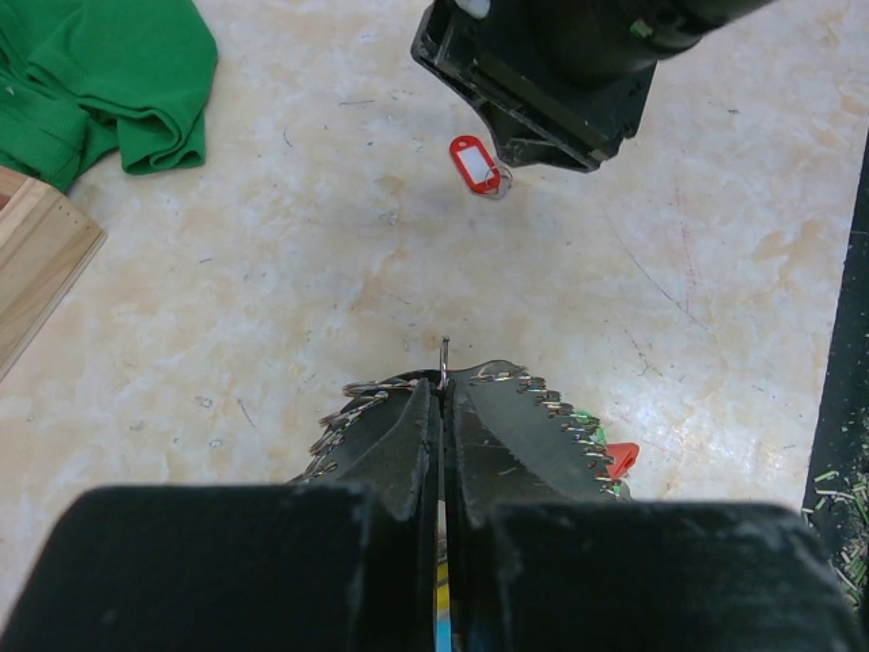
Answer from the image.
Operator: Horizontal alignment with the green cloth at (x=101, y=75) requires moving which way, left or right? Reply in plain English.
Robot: In this image, the green cloth at (x=101, y=75) sits on the gripper's left.
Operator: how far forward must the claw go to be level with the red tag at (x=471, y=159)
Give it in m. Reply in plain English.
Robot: Along the tool axis, the red tag at (x=471, y=159) sits beyond the tool tip by 0.228 m.
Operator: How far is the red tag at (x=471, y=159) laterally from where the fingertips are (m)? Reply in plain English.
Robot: Relative to the jaws, the side-to-side position of the red tag at (x=471, y=159) is 0.017 m to the right.
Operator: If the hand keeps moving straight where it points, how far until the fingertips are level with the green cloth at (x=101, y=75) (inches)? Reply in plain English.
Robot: For the fingertips to be even with the green cloth at (x=101, y=75), the arm must advance 11.0 in.
